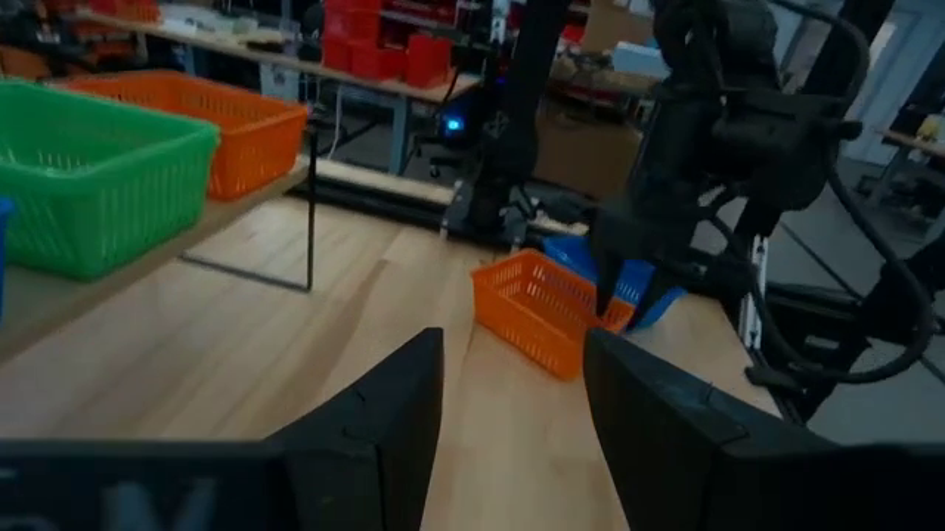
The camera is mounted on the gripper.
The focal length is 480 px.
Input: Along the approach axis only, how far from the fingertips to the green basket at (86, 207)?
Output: 13.2 centimeters.
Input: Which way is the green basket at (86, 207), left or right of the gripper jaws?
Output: Left.
